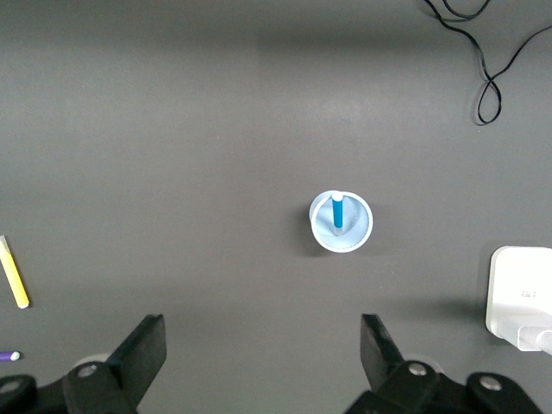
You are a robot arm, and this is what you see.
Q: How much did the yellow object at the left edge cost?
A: Can't tell from the photo.
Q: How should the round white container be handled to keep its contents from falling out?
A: Grip it gently by its sides and keep it upright.
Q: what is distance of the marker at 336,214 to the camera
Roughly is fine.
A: 0.52 metres.
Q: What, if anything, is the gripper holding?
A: The gripper isn't holding anything.
